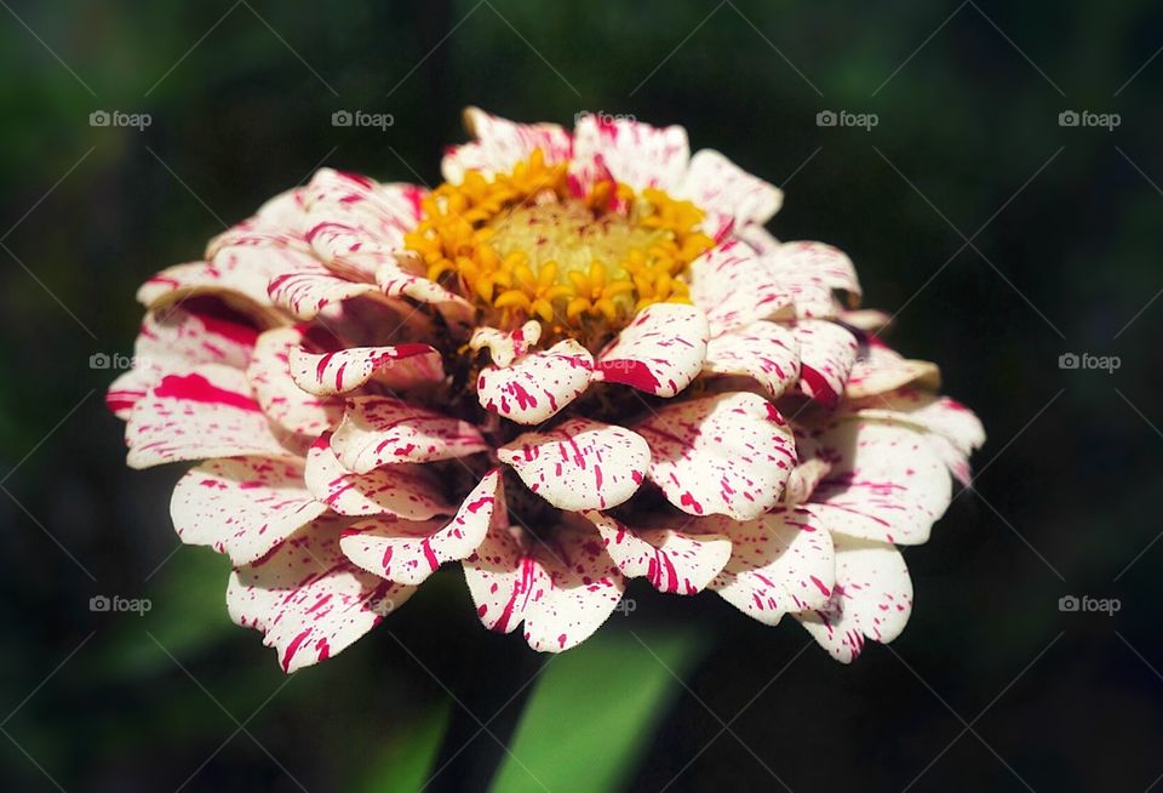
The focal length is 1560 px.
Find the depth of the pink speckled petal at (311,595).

5.2 inches

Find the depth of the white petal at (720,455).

5.2 inches

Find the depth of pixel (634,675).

5.4 inches

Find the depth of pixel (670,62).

7.1 inches

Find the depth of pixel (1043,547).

7.3 inches

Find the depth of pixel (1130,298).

7.5 inches

